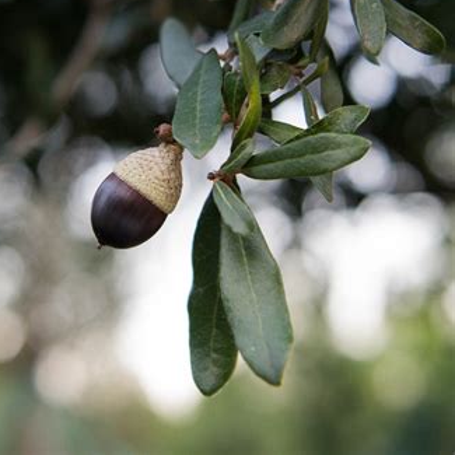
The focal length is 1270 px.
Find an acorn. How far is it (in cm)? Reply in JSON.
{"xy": [137, 196], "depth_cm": 22.1}
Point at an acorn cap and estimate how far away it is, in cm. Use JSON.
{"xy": [154, 174], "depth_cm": 22.3}
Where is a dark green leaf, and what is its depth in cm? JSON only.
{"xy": [209, 308], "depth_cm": 22.5}
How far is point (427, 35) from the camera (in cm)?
22.8
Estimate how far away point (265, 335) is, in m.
0.211
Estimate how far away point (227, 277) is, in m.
0.216
